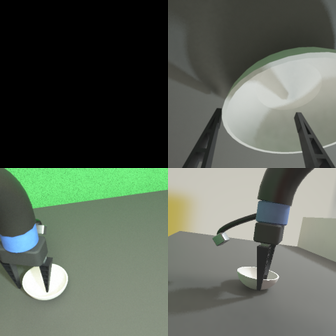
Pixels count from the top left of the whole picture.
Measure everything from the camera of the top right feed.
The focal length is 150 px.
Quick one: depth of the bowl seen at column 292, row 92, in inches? The z-distance from the camera to the bowl seen at column 292, row 92 is 5.3 in.
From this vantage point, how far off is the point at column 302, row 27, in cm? The range from the camera to the point at column 302, row 27 is 10.0 cm.
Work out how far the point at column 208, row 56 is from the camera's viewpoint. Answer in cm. Looking through the camera, the point at column 208, row 56 is about 11.3 cm away.
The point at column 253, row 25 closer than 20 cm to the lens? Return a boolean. True
